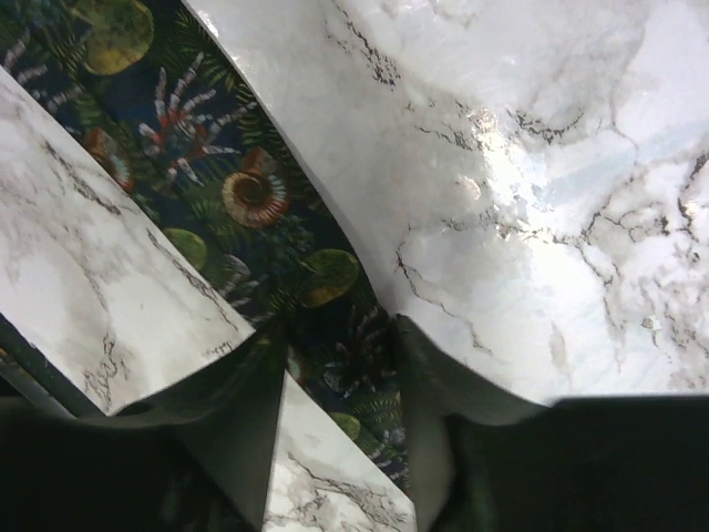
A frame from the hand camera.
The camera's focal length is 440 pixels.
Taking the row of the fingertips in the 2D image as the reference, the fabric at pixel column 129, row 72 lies above it.
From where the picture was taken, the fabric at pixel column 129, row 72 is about 12 centimeters away.
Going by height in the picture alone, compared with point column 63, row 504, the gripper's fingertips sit higher.
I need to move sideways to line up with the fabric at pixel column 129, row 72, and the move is 6 centimeters left.
